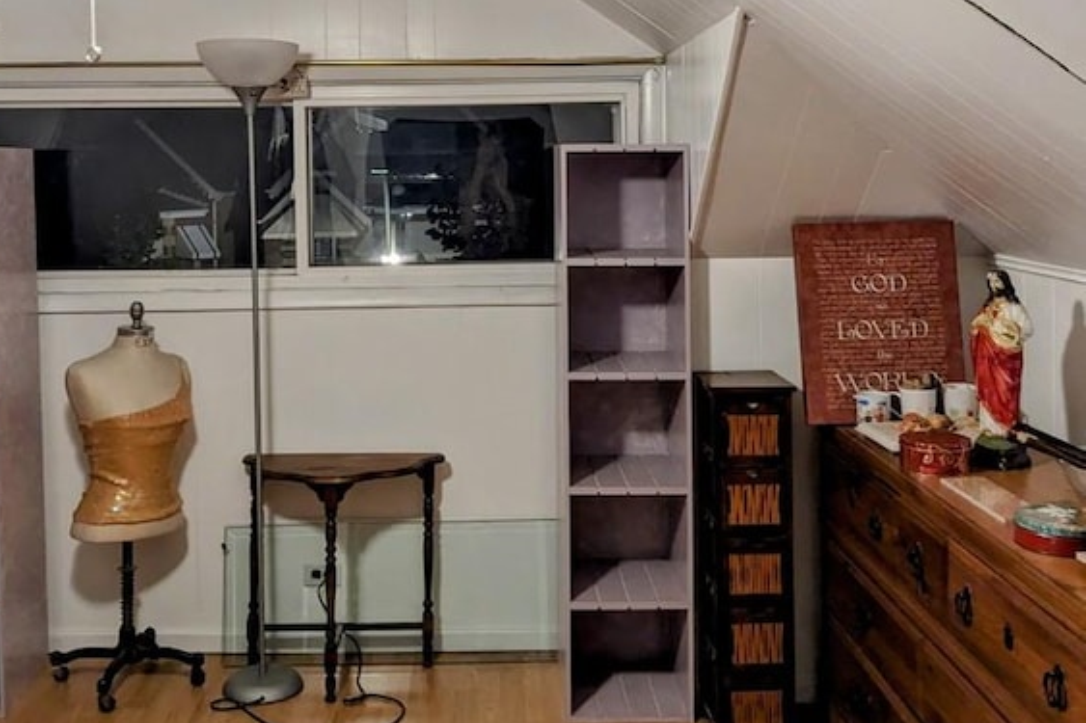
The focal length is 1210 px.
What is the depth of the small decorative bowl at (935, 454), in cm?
282.8
